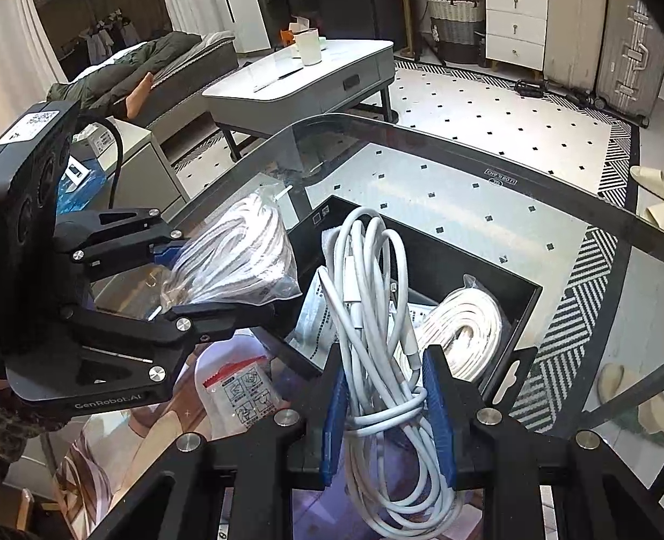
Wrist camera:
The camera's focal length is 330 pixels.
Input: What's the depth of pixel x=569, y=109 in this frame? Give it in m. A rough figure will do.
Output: 1.13
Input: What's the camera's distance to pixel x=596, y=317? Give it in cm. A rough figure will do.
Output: 58
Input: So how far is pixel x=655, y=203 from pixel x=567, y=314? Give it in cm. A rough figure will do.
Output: 65
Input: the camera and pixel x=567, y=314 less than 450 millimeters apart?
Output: no
